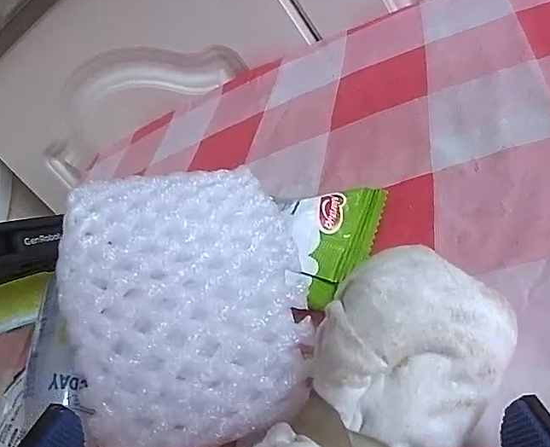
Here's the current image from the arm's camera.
The distance from the camera to the surface at 252,165 is 28.9cm.
The distance from the camera to the surface at 323,402 is 11.3cm.
The distance from the camera to the surface at 479,126 is 20.0cm.
The distance from the camera to the surface at 408,364 is 10.8cm.
The distance from the camera to the surface at 151,30 is 39.4cm.
